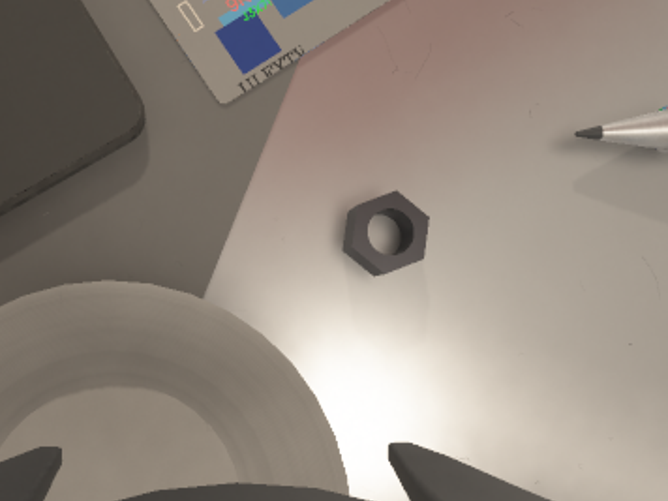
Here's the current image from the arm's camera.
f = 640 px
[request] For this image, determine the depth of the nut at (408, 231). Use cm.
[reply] ~23.5 centimetres
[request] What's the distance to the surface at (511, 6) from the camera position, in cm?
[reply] ~26.2 centimetres
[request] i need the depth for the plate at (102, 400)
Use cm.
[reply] ~20.7 centimetres
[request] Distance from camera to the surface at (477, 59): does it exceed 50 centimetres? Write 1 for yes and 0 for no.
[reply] 0
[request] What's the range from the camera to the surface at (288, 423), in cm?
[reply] ~21.1 centimetres
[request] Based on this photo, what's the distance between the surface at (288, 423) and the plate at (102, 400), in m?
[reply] ~0.063 metres
